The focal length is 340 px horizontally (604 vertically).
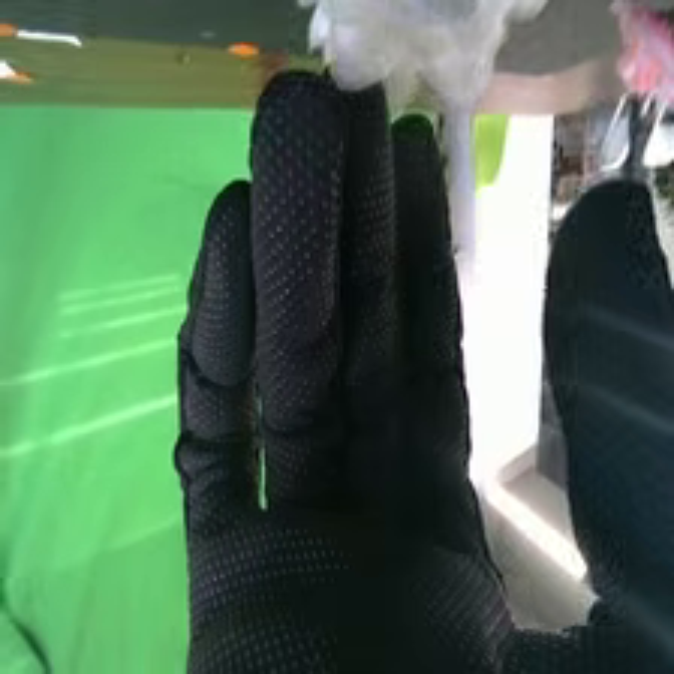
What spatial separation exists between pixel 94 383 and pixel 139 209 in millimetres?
307

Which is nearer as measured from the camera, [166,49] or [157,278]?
[166,49]

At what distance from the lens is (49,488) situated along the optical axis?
942mm

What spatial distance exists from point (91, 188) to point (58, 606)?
0.712 metres

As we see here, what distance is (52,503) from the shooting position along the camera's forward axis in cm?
95.2

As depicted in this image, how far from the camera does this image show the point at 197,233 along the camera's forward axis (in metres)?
0.987

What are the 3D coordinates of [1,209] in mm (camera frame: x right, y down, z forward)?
(-818, -171, 816)

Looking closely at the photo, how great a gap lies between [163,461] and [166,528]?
13.8cm

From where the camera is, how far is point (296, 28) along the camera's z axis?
7.16 inches

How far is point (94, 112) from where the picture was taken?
842mm

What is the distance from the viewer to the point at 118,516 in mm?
1035

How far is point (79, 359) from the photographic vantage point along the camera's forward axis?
3.016 ft

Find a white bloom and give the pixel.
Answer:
(407,43)

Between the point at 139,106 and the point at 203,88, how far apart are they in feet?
0.197

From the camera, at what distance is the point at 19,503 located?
91.8 centimetres

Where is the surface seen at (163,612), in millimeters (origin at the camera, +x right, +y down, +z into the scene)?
(-602, 534, 1151)
